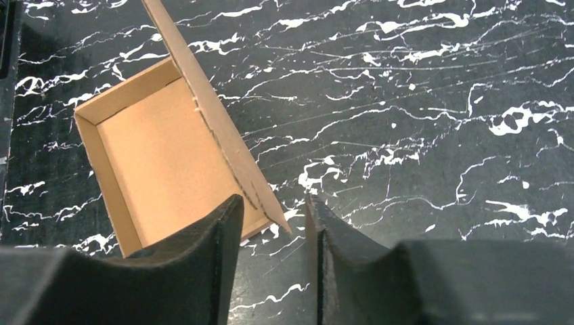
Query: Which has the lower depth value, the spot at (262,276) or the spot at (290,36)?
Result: spot at (262,276)
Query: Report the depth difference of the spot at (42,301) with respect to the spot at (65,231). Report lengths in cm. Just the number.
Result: -25.9
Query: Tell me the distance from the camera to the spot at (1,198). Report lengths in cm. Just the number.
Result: 30.9
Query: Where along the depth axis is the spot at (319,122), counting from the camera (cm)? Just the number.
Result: 30.0
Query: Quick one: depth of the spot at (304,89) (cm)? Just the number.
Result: 31.3
